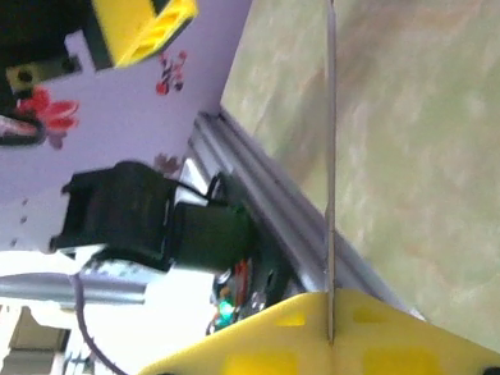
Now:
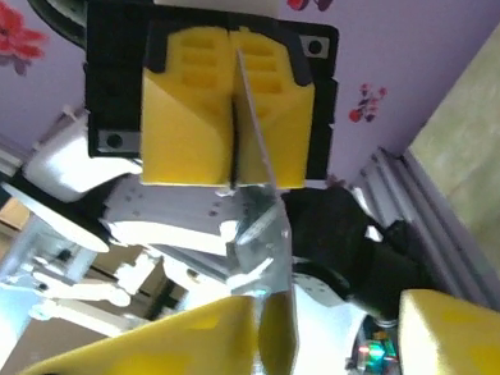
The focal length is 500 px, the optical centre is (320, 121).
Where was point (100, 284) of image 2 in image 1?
out of view
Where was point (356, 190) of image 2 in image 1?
[187, 161]
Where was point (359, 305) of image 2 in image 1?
[192, 269]
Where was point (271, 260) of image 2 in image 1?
moved
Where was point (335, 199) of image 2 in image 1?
[126, 173]
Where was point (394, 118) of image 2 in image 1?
[204, 79]
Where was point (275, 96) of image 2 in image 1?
out of view
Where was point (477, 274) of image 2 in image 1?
[287, 197]
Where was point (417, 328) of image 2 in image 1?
on the gripper
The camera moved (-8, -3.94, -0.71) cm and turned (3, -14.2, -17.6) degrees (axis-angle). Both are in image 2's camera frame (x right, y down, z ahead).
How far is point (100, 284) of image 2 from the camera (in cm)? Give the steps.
In image 1: out of view, so can't triangulate
Estimated depth ≈ 114.0 cm
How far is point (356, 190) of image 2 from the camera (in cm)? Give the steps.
In image 1: (187, 161)
Lens distortion: small
Corrected for the turn = (187, 161) rotated by (-3, 14.2, 17.6) degrees = (302, 163)
Parallax in x = 302 - 356 = -54 px
Pixels from centre = 302 - 320 = -18 px
Depth = (focal length * move right - pixels from centre * move ahead) / parallax = (500 * (-8) - (-18) * (-0.71)) / (-54) = (-4000 - 12.78) / (-54) = -4012.78 / (-54) = 74.3 cm
